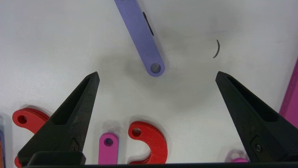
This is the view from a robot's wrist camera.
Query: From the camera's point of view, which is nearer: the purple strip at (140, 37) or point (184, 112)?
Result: The purple strip at (140, 37), I think.
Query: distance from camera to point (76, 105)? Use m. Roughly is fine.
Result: 0.08 m.
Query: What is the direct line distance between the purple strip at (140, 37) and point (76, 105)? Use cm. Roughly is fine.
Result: Roughly 8 cm.
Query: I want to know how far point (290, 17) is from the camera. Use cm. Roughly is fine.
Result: Approximately 14 cm.
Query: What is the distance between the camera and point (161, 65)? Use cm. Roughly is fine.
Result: It's roughly 14 cm from the lens.
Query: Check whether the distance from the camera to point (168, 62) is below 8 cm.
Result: No.
